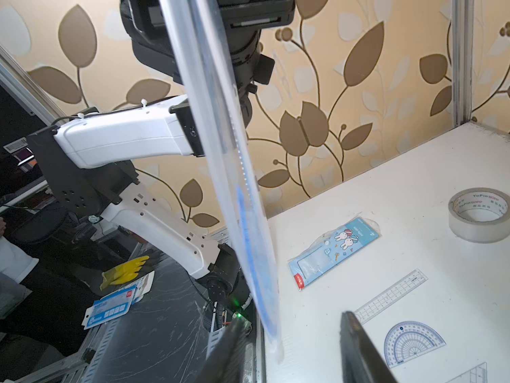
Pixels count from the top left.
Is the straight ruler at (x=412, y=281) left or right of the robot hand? right
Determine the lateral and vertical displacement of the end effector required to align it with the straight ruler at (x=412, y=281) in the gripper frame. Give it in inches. right by 9, then down by 9
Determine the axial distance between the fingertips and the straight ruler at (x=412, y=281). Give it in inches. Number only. 10
